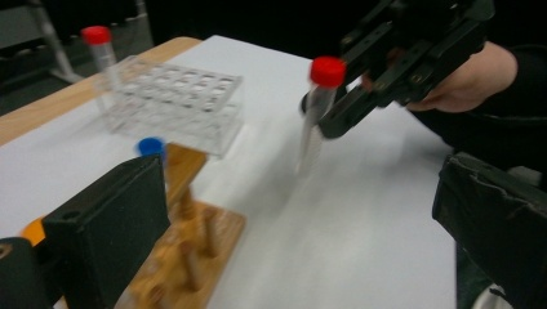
(1) Which half of the photo would a careless crop have to discard to lose the red-capped test tube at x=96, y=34, right or left?
Solution: Left
(2) Cutting a strip off one side of this photo to lose the red cap at x=327, y=72 but keep the red-capped test tube, which side should I cut, right or left?
Solution: Right
(3) Of the statements the red-capped test tube is nearer or the red cap at x=327, y=72 is nearer, regarding closeness to the lens, which one is an error?
Solution: The red-capped test tube is nearer
(4) If the red cap at x=327, y=72 were moved to exactly where the red-capped test tube is, would it look bigger in the photo?
Solution: No
